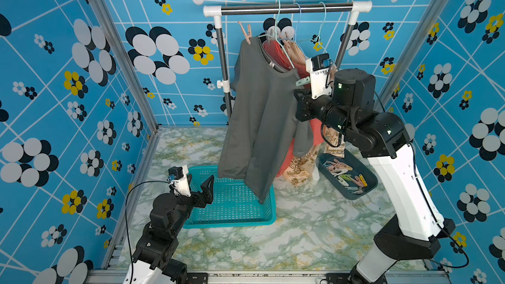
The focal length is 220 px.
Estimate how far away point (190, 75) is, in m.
1.024
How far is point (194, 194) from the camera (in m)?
0.630
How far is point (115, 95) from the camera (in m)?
0.928
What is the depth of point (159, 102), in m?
1.150
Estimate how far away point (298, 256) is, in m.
0.813
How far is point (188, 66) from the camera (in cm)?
99.2
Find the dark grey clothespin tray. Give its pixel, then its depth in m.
(340, 172), 1.021 m
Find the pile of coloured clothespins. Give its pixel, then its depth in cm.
(338, 169), 102.9 cm
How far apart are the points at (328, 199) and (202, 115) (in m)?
0.765
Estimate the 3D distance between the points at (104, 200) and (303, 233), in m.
0.785
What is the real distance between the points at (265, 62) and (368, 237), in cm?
75.5
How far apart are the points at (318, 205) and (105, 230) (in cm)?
85.9
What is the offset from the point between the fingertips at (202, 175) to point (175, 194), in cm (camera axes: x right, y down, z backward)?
-6.6, 4.4, 7.1
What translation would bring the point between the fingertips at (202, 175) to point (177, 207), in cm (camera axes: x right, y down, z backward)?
-2.2, 4.9, 19.7
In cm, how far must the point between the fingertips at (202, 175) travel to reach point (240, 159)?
23.2
